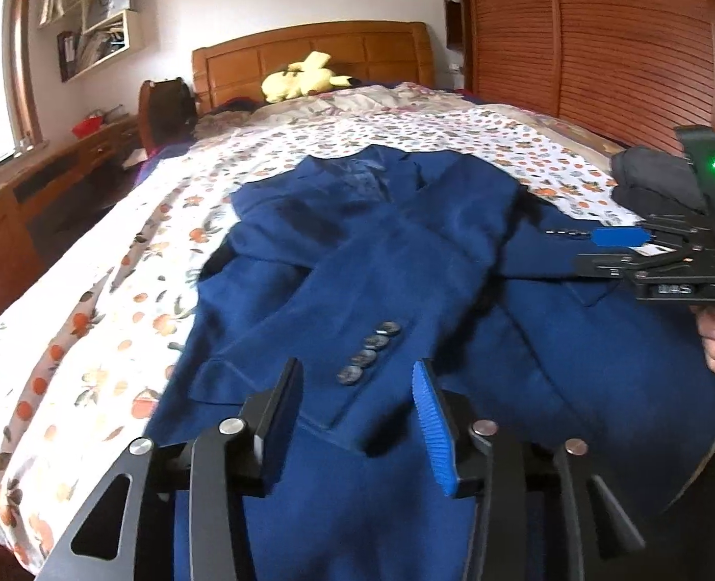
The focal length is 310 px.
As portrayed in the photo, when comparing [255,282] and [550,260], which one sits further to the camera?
[255,282]

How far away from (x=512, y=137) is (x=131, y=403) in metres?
0.937

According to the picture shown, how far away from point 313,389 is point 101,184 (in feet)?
5.315

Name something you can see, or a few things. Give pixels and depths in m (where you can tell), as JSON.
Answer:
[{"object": "dark blue suit jacket", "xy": [361, 251], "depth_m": 0.293}, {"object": "slatted wardrobe", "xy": [616, 47]}]

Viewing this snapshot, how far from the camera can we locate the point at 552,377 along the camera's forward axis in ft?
0.580

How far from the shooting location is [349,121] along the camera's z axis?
0.960m

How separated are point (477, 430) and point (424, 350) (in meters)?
0.123

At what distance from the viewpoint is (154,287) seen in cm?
32.3

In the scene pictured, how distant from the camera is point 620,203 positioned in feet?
1.298

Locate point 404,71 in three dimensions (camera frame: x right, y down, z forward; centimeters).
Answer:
(29.3, -136.2, 159.4)

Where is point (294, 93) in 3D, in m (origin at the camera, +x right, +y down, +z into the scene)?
(-0.337, -1.048, 1.412)

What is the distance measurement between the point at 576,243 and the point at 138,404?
0.431 m

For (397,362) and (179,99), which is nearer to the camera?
(397,362)

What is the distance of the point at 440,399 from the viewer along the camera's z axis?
87mm

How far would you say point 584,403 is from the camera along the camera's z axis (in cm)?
15.3

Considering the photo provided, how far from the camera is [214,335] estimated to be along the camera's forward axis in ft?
0.796

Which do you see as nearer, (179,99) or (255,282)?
(255,282)

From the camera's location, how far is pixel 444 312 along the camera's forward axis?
21.7cm
